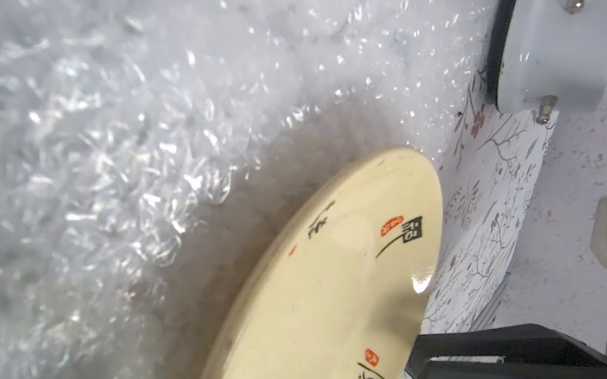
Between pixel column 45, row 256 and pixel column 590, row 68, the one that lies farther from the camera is pixel column 590, row 68.
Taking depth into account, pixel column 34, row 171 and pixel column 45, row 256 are 15 millimetres apart.
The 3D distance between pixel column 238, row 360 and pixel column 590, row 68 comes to 192 millimetres.
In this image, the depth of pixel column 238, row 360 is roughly 109 millimetres.
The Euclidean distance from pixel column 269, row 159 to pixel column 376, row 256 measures 74 millimetres.
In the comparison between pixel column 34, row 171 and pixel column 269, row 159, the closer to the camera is pixel column 34, row 171.
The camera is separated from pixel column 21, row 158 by 59 millimetres.
